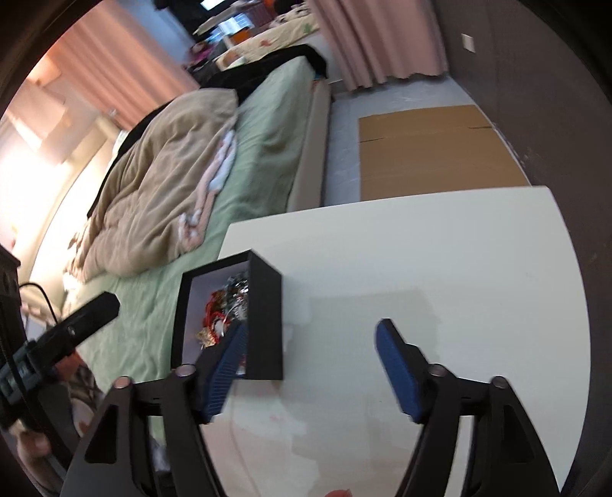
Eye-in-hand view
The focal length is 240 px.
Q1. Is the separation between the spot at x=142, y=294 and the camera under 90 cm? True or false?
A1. true

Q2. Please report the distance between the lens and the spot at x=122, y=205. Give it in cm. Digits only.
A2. 58.2

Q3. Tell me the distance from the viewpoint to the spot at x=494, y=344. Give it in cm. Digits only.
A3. 13.6

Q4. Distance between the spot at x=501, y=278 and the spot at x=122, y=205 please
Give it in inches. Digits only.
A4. 36.1

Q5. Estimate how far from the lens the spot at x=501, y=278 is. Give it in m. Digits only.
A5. 0.154

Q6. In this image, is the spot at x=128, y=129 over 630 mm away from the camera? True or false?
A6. true

